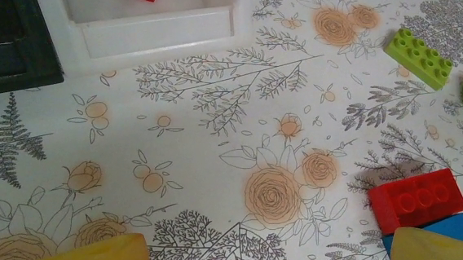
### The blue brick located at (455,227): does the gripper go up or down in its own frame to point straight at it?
down

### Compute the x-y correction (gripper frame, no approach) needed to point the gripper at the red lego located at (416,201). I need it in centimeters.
right 10.4 centimeters, then down 6.8 centimeters

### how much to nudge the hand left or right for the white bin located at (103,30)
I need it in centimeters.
left 9.3 centimeters

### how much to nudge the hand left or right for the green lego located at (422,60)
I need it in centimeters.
right 14.6 centimeters

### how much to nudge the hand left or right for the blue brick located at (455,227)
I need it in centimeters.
right 12.4 centimeters

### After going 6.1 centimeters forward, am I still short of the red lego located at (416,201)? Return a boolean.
true

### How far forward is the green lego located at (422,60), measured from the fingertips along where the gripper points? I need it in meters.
0.226 meters

